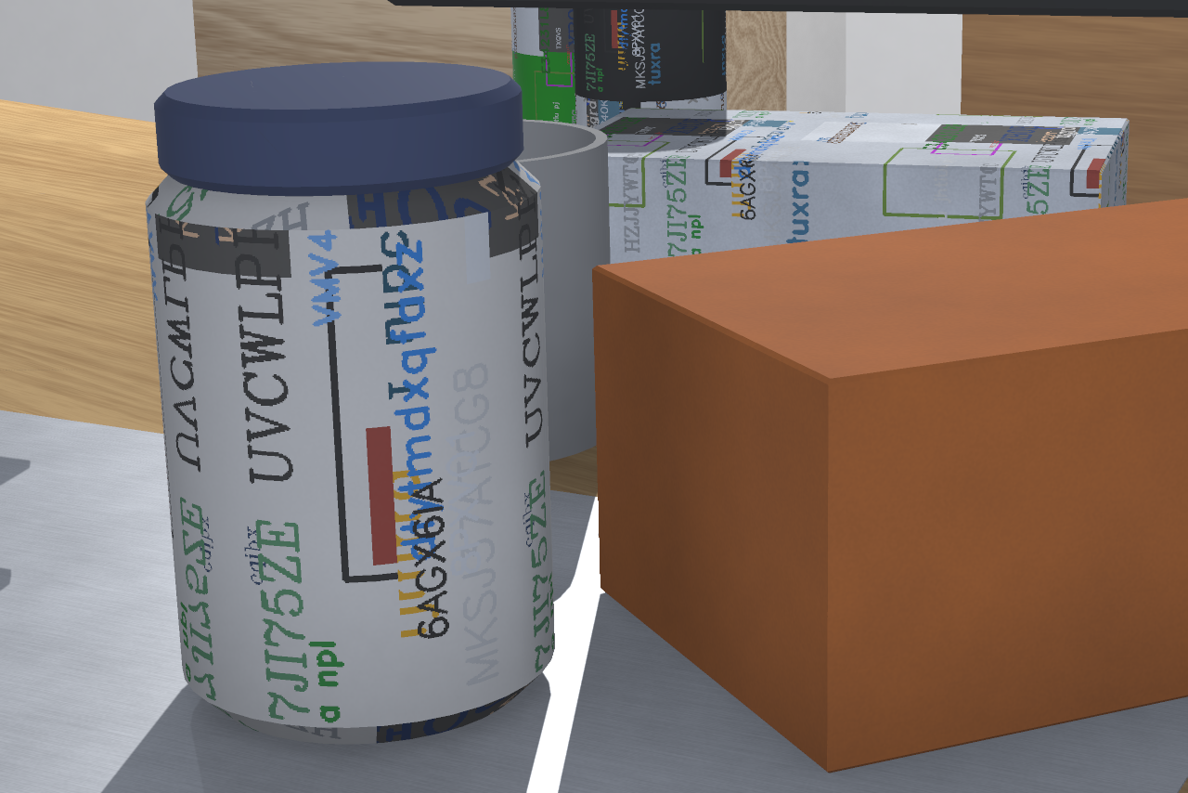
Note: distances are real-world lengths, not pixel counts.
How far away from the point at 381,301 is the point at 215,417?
0.127ft

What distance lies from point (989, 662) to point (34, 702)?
0.184 m

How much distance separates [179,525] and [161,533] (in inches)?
4.71

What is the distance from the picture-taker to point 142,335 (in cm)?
72.7

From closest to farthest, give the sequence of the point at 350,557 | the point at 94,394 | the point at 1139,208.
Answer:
the point at 350,557, the point at 1139,208, the point at 94,394

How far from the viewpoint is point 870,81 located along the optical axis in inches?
157.25

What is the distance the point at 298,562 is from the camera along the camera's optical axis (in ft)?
1.318

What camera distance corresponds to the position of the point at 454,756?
411 millimetres

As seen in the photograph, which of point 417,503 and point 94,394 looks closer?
point 417,503

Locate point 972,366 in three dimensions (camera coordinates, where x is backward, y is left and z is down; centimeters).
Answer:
(-39.0, -6.6, -0.5)

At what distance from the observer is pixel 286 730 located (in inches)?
16.33

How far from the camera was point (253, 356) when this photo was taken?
0.393 m

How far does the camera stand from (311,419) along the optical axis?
394 millimetres

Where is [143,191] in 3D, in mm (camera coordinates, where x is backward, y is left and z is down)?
(-979, 196, -89)

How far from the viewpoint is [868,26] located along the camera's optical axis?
156.28 inches

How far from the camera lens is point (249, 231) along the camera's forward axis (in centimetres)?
38.7

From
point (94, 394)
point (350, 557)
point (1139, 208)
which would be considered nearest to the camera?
point (350, 557)

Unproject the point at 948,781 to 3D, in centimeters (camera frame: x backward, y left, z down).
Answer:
(-39.6, -6.2, 6.8)

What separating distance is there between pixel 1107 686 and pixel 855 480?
0.237 feet

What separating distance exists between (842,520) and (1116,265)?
10.7 cm

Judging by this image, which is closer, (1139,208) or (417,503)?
(417,503)

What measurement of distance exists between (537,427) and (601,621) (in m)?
0.068
